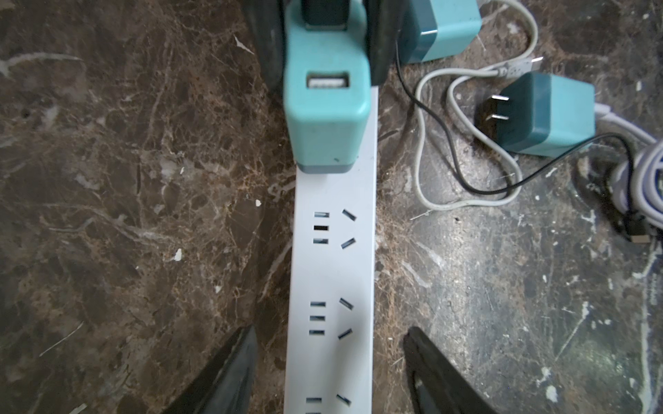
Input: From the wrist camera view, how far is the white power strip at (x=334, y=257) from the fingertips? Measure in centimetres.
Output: 3.5 cm.
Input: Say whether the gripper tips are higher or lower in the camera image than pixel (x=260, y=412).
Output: Higher.
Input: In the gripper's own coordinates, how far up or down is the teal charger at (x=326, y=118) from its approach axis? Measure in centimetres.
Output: Up 7.9 cm.
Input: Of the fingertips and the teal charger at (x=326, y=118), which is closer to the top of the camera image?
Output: The teal charger at (x=326, y=118).
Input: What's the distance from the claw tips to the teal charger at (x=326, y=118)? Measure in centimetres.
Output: 7.9 cm.
